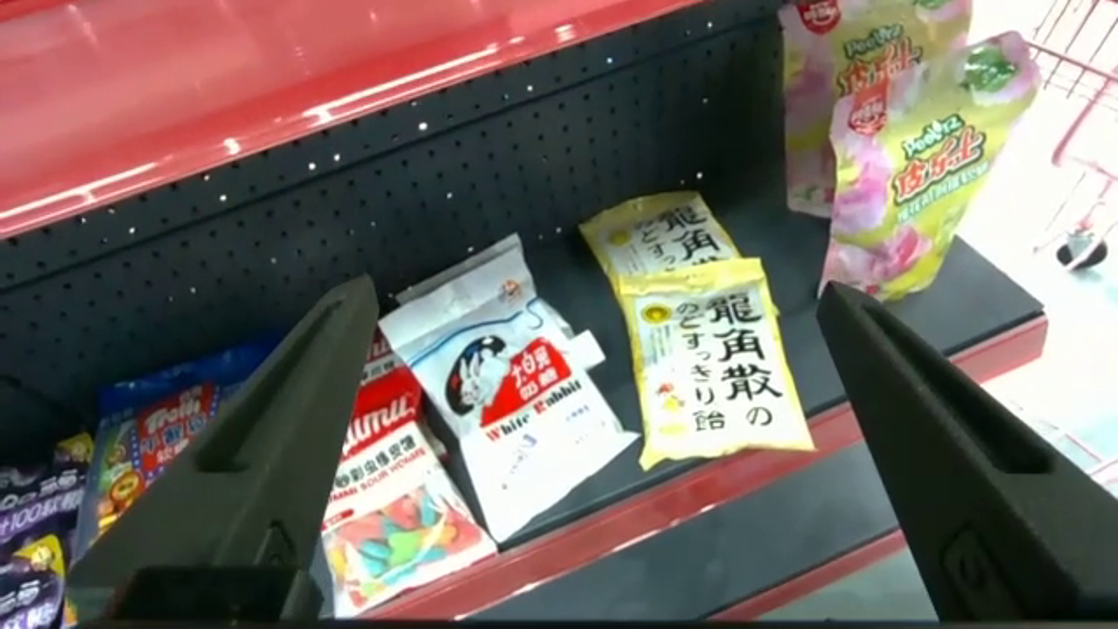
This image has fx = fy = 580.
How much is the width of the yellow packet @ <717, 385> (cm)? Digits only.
12.3
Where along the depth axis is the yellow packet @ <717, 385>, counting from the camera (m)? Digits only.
0.465
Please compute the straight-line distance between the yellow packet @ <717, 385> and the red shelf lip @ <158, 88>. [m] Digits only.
0.417
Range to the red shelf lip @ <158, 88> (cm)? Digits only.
11.7
